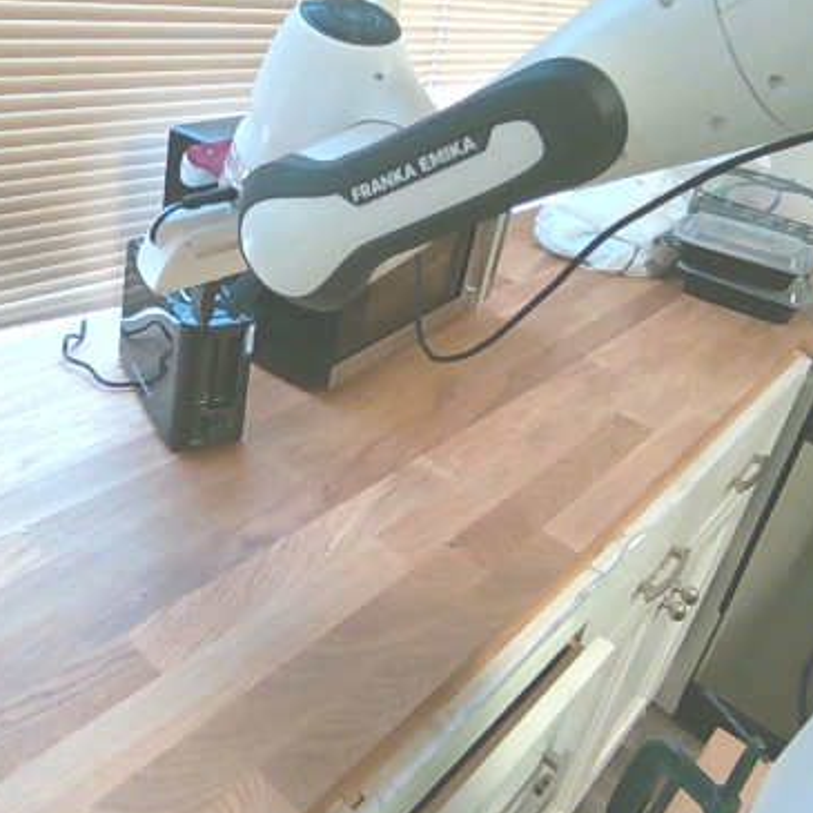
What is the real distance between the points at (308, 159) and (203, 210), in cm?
15.3
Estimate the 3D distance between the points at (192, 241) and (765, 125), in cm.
39.5
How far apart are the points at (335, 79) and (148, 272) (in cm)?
22.2
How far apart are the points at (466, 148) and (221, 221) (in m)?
0.274
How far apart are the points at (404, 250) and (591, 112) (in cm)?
12.8
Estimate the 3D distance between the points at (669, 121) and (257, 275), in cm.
25.4
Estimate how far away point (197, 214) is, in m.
0.669
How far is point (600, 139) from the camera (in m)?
0.412
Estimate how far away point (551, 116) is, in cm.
41.6
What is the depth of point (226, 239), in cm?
69.2
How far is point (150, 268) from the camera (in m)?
0.690
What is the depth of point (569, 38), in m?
0.423
